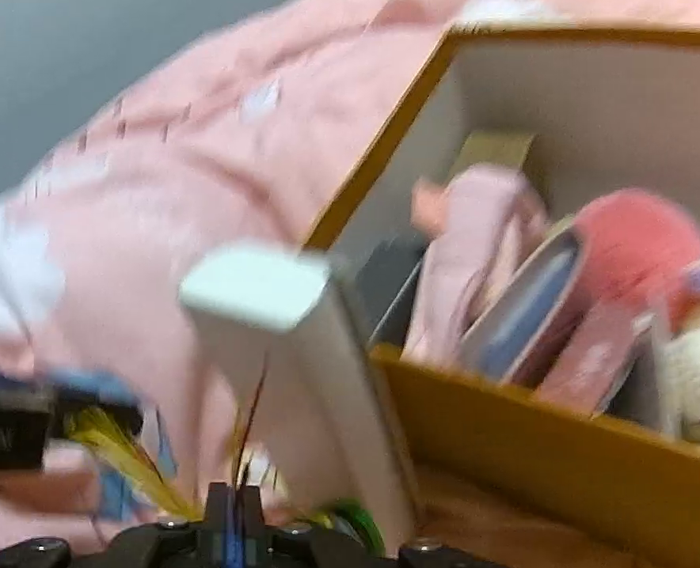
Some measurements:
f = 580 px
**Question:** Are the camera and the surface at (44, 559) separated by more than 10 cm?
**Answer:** no

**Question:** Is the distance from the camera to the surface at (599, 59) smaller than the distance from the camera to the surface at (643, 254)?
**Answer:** no

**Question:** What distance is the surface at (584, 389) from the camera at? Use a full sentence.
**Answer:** In camera coordinates, the surface at (584, 389) has a depth of 19 cm.

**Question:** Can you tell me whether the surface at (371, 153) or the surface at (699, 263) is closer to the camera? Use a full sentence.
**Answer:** Of the surface at (371, 153) and the surface at (699, 263), the camera is closer to the surface at (699, 263).

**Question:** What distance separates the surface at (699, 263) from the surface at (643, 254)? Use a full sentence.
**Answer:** From the surface at (699, 263) to the surface at (643, 254) it is 3 cm.

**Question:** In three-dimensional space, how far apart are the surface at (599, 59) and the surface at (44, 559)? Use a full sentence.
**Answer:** Taking depth into account, the surface at (599, 59) and the surface at (44, 559) are 33 cm apart.

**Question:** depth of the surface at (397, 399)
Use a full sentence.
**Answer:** In camera coordinates, the surface at (397, 399) has a depth of 22 cm.

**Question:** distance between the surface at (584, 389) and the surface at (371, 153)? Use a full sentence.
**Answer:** The direct distance between the surface at (584, 389) and the surface at (371, 153) works out to 16 cm.

